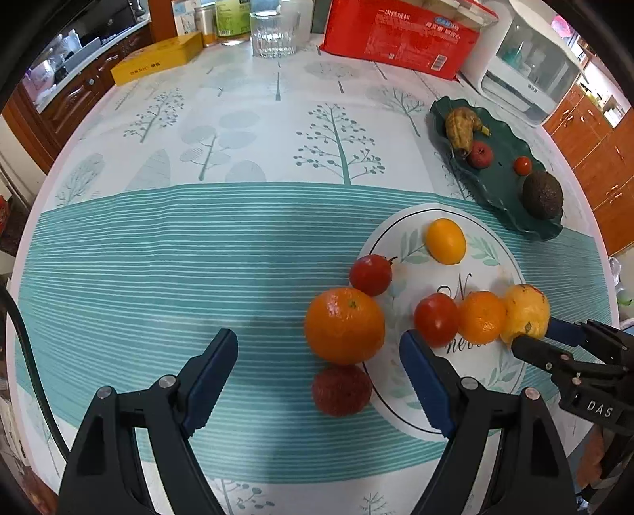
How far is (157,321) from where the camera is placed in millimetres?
144

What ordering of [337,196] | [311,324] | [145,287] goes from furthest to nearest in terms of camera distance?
1. [337,196]
2. [145,287]
3. [311,324]

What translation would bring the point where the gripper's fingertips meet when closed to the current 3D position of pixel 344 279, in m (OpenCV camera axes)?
(0.020, -0.027, 0.038)

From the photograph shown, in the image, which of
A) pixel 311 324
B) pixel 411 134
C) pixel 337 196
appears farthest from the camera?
pixel 411 134

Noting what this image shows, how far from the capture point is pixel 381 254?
17.8cm

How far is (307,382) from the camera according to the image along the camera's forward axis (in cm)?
14.3

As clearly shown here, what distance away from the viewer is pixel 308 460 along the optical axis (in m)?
0.124

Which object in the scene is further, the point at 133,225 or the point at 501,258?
the point at 501,258

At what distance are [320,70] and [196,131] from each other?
0.212 metres

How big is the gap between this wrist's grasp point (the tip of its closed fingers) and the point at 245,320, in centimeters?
5.0

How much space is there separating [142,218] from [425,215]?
0.248 m

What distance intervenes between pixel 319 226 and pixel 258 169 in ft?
0.250

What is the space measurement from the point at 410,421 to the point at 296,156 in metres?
0.234

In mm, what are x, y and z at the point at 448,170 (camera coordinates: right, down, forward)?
(145, -107, 222)

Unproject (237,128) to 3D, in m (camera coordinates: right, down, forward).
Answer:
(-0.080, -0.144, 0.212)

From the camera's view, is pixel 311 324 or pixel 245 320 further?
pixel 245 320

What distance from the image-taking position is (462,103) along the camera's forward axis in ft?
0.840

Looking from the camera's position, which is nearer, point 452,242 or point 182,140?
point 452,242

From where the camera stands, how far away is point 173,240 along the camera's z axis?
165 mm

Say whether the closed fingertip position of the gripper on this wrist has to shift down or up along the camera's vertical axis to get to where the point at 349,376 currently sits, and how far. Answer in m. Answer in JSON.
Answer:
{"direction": "down", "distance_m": 0.025}

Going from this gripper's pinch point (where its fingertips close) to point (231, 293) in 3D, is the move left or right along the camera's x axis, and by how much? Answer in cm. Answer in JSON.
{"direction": "left", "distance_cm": 5.7}

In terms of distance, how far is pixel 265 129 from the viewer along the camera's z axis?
21.4 cm

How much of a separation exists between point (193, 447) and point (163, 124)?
0.323m

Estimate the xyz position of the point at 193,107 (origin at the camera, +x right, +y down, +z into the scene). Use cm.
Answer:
(-15.0, -19.8, 22.4)

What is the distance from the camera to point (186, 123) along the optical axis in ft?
0.696

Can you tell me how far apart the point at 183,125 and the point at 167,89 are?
140mm

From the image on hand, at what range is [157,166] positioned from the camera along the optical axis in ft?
0.619
